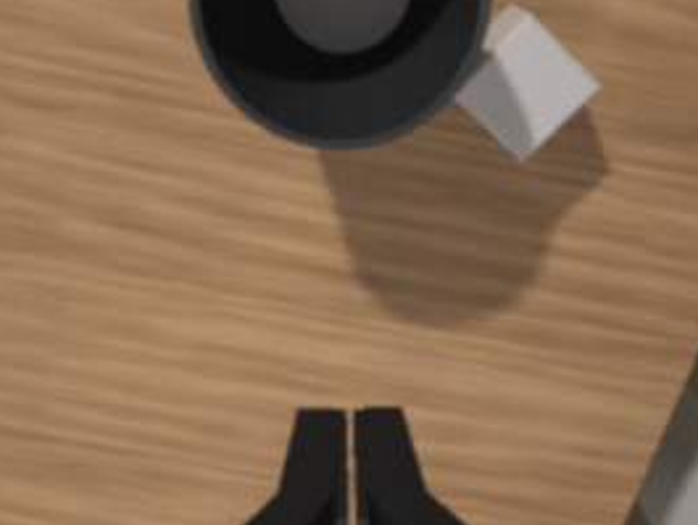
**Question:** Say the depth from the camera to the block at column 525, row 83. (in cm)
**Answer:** Close to 26 centimetres.

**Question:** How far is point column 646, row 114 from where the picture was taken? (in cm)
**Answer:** The depth is 30 centimetres.

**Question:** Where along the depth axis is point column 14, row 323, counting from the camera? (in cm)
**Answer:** Estimated at 34 centimetres.

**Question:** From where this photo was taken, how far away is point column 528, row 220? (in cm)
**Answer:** That's 32 centimetres.

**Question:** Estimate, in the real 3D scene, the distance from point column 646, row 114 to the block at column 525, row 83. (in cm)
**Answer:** approx 7 centimetres

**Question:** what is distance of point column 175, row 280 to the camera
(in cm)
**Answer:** Close to 33 centimetres.

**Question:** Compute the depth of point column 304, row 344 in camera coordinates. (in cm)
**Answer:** That's 34 centimetres.

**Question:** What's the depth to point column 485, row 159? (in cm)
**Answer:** Roughly 30 centimetres from the viewpoint.

